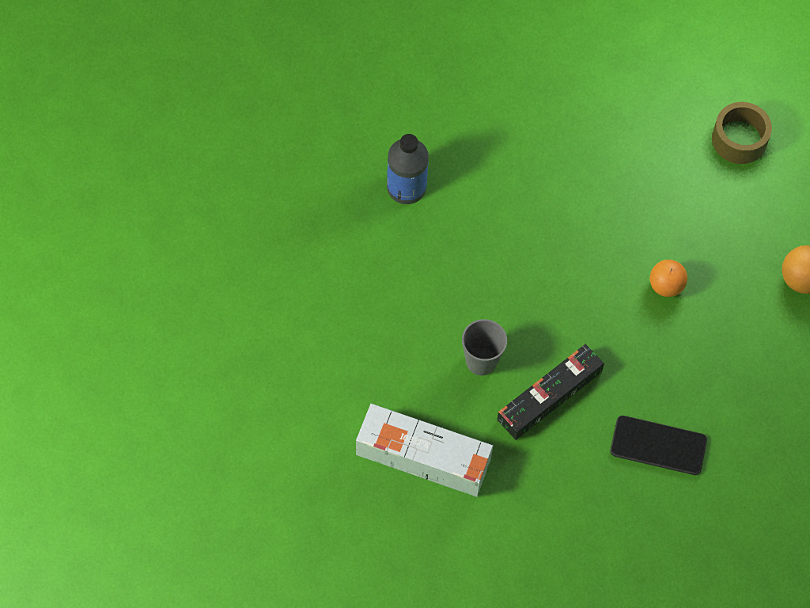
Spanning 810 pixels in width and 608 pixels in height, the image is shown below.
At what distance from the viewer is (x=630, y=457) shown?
3553 mm

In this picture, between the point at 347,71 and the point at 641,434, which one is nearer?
the point at 641,434

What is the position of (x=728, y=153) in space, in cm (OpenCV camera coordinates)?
(56.6, -26.2, 378.4)

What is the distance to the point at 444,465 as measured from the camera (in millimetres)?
3479

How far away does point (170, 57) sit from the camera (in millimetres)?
3866

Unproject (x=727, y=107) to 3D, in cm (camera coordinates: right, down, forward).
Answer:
(56.5, -34.4, 379.5)

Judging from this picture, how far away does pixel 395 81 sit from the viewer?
3.856 m

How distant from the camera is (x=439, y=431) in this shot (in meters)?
3.503

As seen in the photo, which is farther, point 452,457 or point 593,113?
point 593,113

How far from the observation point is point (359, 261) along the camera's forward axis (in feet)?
12.148

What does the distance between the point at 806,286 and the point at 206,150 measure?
41.76 inches

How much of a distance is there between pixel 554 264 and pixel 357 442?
1.608 ft

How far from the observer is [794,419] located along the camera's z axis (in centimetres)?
359.8

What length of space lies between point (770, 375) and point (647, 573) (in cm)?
41.3

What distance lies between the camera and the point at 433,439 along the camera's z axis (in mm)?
3497

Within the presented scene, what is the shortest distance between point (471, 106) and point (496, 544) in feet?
2.671
